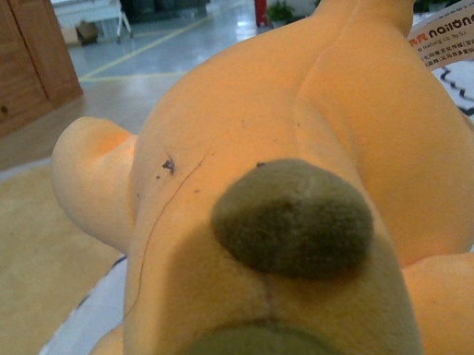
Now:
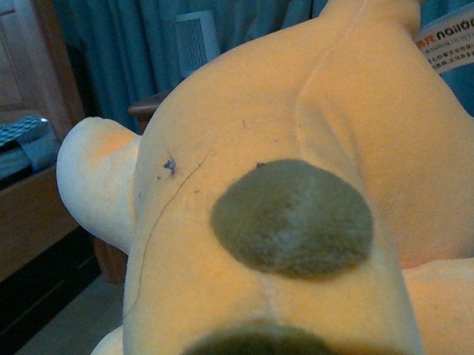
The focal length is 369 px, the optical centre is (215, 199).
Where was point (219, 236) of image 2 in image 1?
moved
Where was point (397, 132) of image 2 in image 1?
moved
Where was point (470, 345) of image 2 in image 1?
moved
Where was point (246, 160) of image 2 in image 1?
moved
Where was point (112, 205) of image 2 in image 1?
moved
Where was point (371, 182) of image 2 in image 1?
moved
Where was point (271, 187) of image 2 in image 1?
moved
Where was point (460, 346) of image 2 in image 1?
moved
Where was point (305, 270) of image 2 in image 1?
moved
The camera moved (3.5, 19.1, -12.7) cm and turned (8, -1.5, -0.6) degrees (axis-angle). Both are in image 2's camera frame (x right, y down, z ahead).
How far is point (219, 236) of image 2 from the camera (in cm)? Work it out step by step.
Match in image 1: it moved, so can't triangulate
Depth by eye ~ 6.1 cm
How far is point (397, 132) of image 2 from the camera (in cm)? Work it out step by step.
Match in image 1: it moved, so can't triangulate
Depth by eye ~ 9.4 cm
